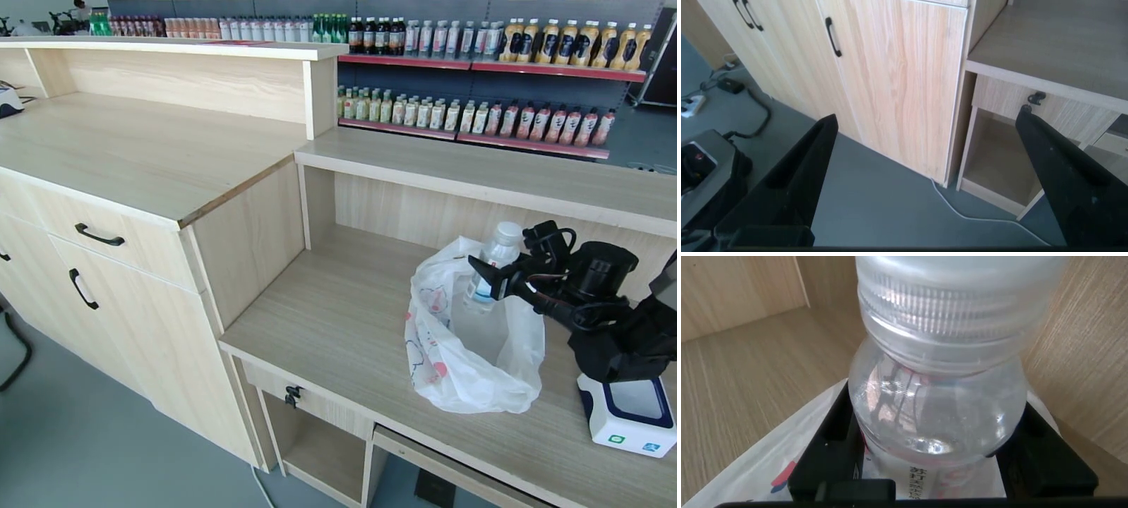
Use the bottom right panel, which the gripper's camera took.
In camera coordinates, the spot at [811, 285] has a depth of 43.5 cm.
The spot at [1098, 385] has a depth from the camera of 24.3 cm.
The picture puts the spot at [1091, 353] at a depth of 23.5 cm.
